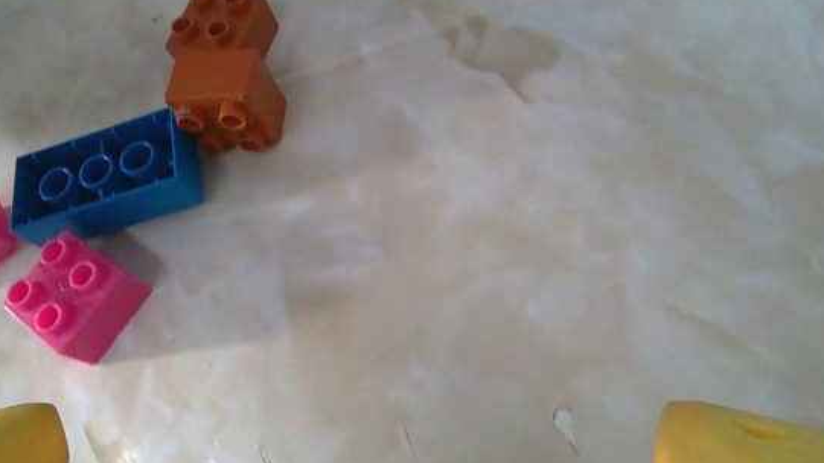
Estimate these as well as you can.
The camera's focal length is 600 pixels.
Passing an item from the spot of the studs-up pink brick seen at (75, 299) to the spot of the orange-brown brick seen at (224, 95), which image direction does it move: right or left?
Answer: right
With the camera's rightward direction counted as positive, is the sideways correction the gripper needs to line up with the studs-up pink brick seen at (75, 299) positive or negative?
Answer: negative
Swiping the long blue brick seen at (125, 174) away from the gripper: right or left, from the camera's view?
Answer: left
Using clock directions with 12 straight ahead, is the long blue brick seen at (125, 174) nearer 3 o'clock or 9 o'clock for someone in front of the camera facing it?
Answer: 3 o'clock
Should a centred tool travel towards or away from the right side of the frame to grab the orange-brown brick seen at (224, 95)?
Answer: away from
